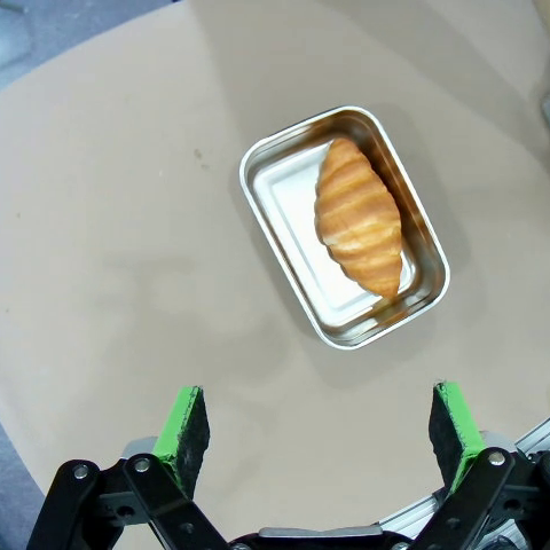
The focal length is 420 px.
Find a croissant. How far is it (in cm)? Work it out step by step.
Location: (358, 217)
Edges: (353, 143), (362, 286)
Apparent size = sqrt((362 - 353)^2 + (286 - 143)^2) = 143 px
True size ≈ 12.5 cm
Distance from the camera = focal length * true size / apparent size = 420 * 12.5 / 143 = 36.7 cm
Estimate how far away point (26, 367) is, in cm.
34.4
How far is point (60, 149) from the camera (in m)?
0.34
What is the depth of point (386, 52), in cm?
37.7
